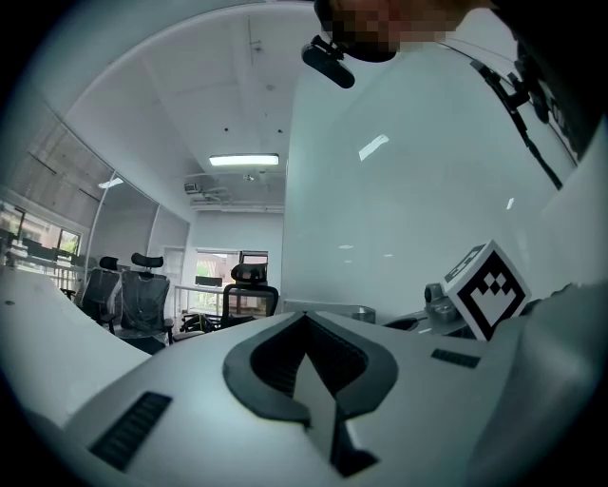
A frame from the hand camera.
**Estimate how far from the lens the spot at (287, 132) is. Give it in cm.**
235.3 cm

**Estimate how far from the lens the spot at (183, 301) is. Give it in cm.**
296.7 cm

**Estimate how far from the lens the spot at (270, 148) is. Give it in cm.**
272.6 cm

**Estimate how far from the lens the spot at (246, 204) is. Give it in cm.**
365.3 cm

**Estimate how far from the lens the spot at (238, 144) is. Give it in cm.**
256.3 cm

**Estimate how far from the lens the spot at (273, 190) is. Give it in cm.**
400.9 cm

